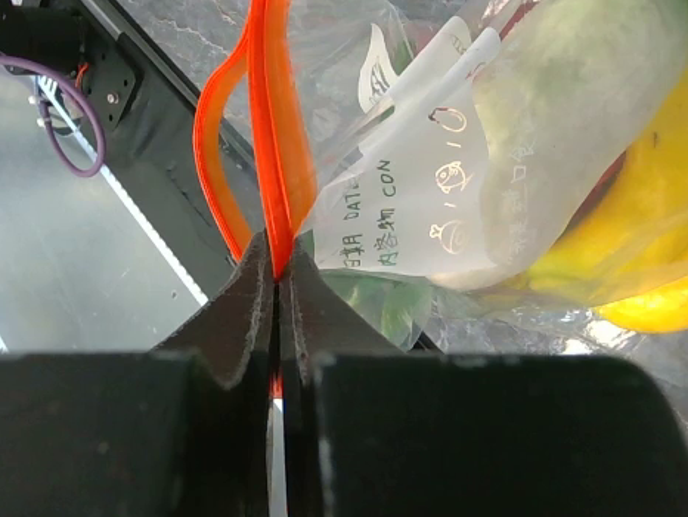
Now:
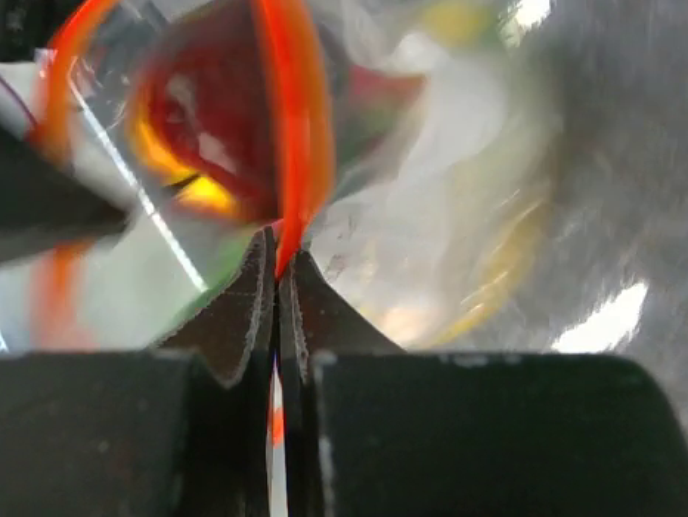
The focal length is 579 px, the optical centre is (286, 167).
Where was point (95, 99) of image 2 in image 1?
[83, 120]
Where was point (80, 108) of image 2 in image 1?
[69, 130]
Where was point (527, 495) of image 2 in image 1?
on the gripper
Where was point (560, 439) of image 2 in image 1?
on the gripper
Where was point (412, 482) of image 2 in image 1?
on the gripper
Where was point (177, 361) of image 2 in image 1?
on the gripper
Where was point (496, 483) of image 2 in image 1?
on the gripper
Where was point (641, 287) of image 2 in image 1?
hidden
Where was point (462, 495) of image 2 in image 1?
on the gripper
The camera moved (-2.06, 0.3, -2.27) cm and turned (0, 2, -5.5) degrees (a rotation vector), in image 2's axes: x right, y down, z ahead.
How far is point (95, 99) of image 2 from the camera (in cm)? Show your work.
Same point in image 1: (83, 120)
Lens distortion: small
Corrected for the turn = (83, 120) rotated by (0, -2, 5.5) degrees = (66, 99)
Shift in x = 66 - 95 = -29 px
Pixels from centre = 66 - 286 = -220 px
Depth = (focal length × move right - pixels from centre × move ahead) / shift = (579 × (-2.06) - (-220) × (-2.27)) / (-29) = (-1192.74 - 499.4) / (-29) = -1692.14 / (-29) = 58.3 cm
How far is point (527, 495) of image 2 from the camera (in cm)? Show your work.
Same point in image 1: it moves with the camera, so can't triangulate
Estimated depth ≈ 2.9 cm
